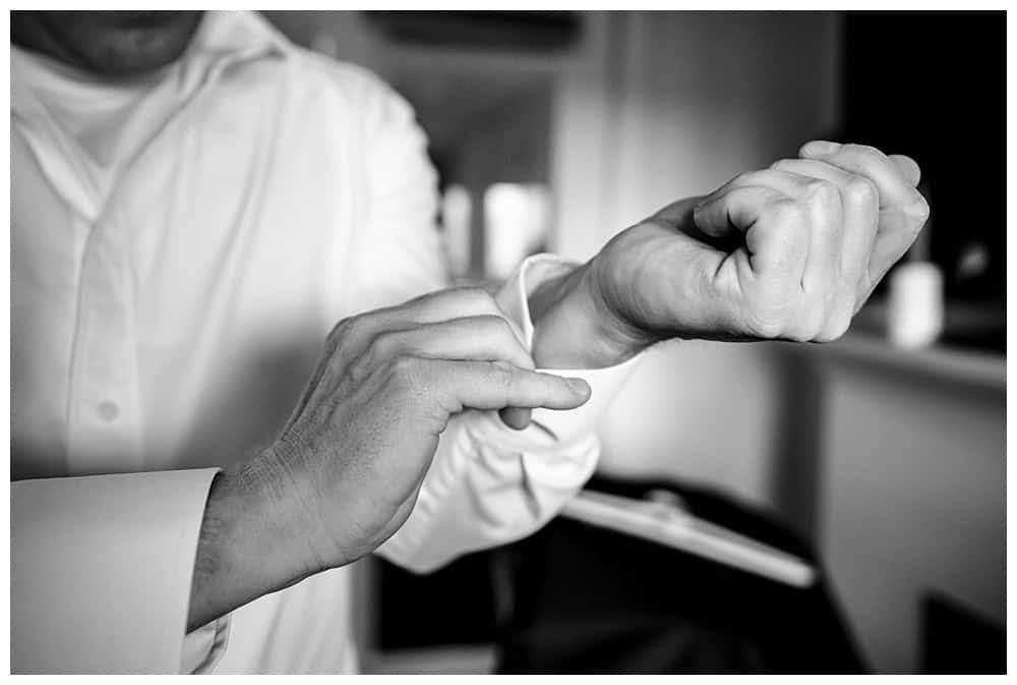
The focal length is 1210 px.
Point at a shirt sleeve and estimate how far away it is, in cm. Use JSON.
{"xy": [506, 459], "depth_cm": 58.5}
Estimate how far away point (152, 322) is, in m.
0.64
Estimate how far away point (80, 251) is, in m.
0.60
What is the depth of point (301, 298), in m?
0.67
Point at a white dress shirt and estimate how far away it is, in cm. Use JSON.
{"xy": [220, 343], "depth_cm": 65.6}
